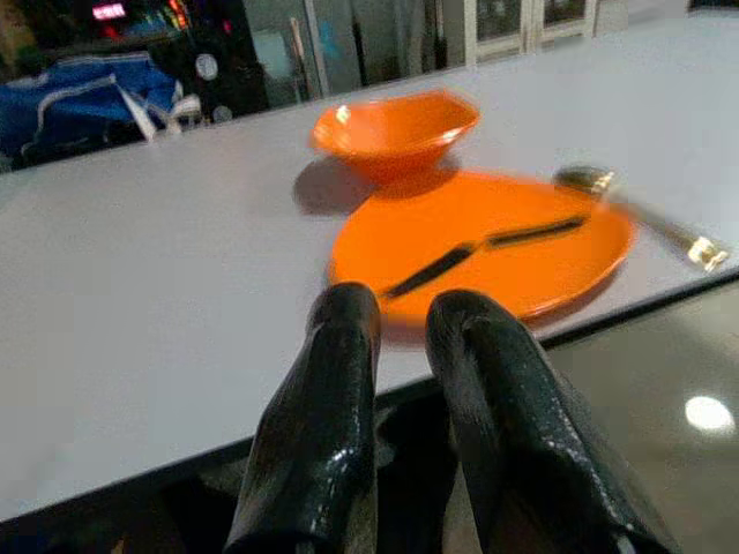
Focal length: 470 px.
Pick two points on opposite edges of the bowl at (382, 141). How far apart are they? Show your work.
Real size ≈ 14.9 cm
Opposite edges: (324, 150), (472, 128)
Size in pixels = sqrt((472 - 324)^2 + (150 - 128)^2) = 150 px
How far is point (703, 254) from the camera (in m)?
0.32
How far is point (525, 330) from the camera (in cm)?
7.7
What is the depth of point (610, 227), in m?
0.35
